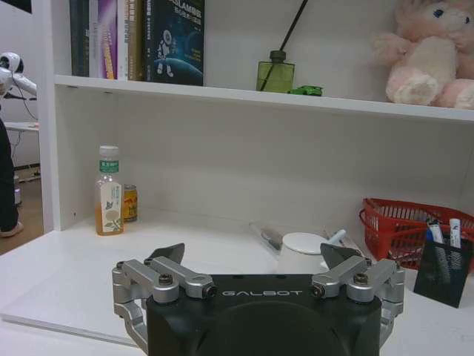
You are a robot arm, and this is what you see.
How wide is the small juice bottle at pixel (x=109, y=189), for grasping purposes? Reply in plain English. The estimated width of the small juice bottle at pixel (x=109, y=189) is 0.058 m.
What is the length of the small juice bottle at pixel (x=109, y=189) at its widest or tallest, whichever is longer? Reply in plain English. The length of the small juice bottle at pixel (x=109, y=189) is about 0.204 m.
